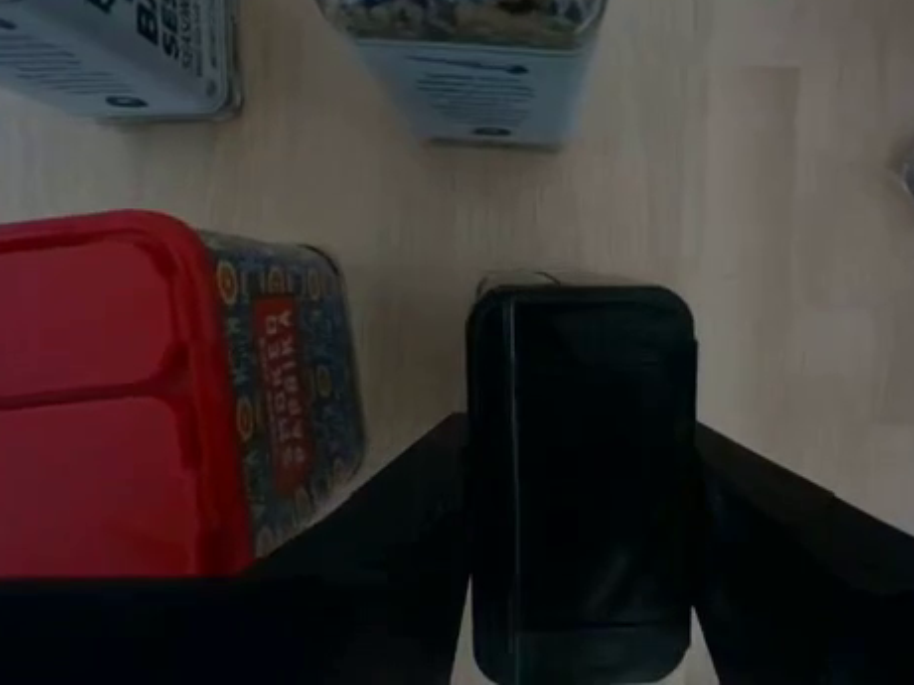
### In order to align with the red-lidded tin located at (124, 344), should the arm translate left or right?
left

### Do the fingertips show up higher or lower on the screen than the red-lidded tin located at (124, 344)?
lower

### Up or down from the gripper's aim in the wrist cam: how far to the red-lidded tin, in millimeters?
23 millimetres up

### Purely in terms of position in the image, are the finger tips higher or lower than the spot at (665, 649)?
higher

